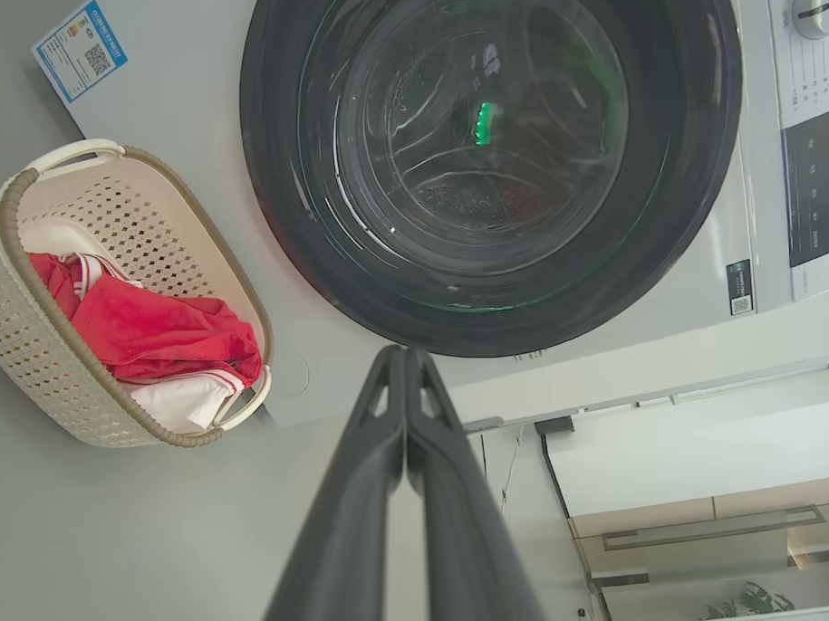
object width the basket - 230 millimetres
